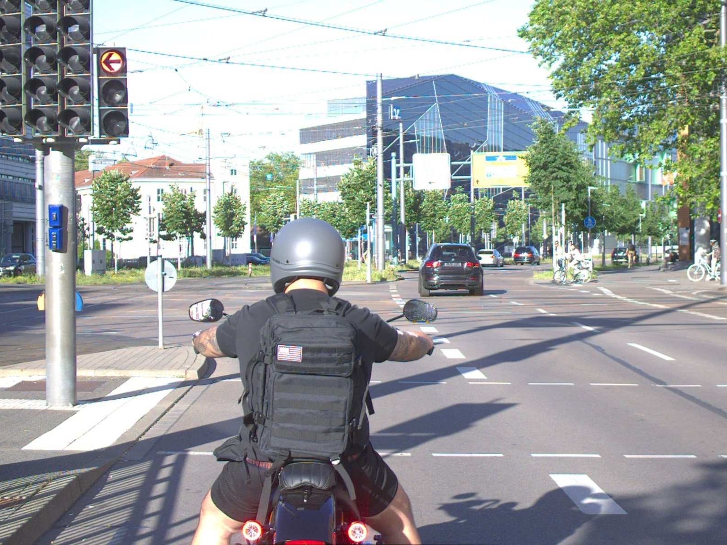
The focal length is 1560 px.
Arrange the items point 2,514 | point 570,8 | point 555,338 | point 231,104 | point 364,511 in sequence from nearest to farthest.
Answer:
point 364,511, point 2,514, point 555,338, point 231,104, point 570,8

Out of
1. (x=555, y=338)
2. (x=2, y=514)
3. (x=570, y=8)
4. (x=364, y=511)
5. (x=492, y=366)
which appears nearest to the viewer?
(x=364, y=511)

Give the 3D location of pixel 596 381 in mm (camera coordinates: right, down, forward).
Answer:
(2629, 1228, 17598)

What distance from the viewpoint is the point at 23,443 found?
37.7ft

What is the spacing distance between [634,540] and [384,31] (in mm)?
25236

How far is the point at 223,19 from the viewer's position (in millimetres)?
28094

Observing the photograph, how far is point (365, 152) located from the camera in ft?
237

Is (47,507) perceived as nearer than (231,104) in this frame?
Yes

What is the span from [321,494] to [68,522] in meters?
3.94

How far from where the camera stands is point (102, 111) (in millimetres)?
13657

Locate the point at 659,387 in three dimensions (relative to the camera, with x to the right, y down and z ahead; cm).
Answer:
(325, 125, 1707)

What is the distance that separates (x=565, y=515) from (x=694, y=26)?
55.2 m

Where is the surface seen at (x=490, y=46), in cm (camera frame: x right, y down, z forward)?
(257, -454, 3140)

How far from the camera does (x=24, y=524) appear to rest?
7823 mm

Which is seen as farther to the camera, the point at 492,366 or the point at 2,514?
the point at 492,366

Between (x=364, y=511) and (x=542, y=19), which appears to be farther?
(x=542, y=19)

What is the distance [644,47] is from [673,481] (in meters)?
54.4

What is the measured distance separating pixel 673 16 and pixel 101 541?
5631cm

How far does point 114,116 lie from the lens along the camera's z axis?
45.5 ft

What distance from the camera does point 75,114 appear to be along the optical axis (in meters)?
13.8

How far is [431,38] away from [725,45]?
119 ft

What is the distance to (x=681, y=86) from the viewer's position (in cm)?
6492

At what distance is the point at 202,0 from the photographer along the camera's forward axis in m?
30.8
